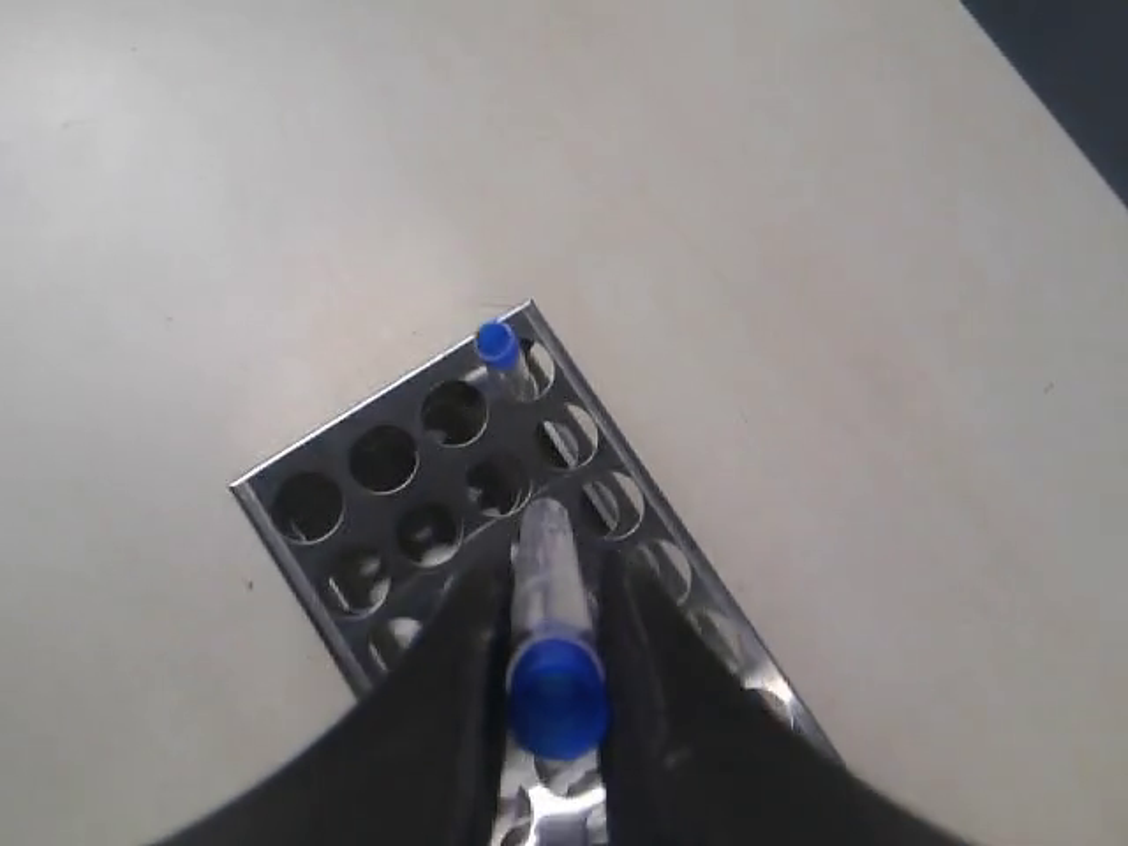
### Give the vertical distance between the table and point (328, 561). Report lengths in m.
0.085

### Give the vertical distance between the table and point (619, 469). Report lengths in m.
0.086

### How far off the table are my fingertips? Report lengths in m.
0.231

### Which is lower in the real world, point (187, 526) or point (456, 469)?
point (187, 526)

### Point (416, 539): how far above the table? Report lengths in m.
0.083

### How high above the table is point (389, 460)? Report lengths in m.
0.084

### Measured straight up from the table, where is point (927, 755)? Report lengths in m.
0.000

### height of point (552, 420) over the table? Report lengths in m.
0.084

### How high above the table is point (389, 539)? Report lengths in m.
0.085

